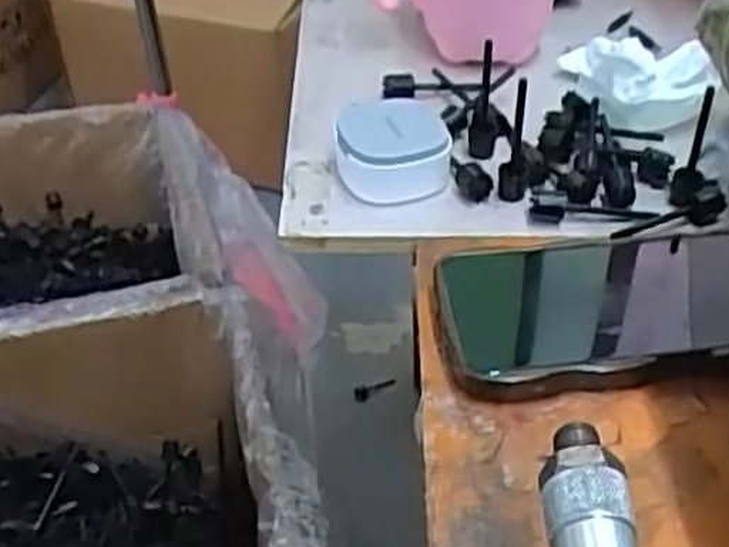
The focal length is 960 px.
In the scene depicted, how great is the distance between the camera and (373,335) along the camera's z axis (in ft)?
4.61

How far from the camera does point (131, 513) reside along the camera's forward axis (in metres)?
0.82

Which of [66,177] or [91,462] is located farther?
[66,177]

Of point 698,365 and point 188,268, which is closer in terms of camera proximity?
point 698,365

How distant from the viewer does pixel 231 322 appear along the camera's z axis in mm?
802

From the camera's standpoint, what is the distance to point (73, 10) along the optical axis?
5.219ft

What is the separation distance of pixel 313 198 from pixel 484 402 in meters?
0.16

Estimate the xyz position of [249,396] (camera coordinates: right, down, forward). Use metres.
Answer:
(-0.085, 0.093, 0.729)

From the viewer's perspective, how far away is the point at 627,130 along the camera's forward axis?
1.635 feet

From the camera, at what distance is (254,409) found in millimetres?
713

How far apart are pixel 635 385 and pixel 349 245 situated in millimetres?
156

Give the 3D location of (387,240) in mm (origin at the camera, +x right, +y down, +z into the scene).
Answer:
(11, -16, 456)

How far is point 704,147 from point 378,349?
960mm

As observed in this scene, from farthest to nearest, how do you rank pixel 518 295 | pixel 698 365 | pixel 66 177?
1. pixel 66 177
2. pixel 518 295
3. pixel 698 365

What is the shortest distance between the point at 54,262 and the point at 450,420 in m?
0.70

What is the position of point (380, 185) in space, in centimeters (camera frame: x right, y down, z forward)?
(0.8, -4.2, 46.3)

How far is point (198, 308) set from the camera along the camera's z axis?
0.81 metres

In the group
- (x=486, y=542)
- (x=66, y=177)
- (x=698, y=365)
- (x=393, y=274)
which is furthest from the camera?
(x=393, y=274)

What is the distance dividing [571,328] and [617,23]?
243 mm

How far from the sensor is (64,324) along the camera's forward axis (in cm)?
79.9

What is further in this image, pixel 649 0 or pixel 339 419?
pixel 339 419

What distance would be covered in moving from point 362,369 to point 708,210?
91.7 centimetres

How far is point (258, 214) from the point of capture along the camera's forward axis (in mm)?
1075
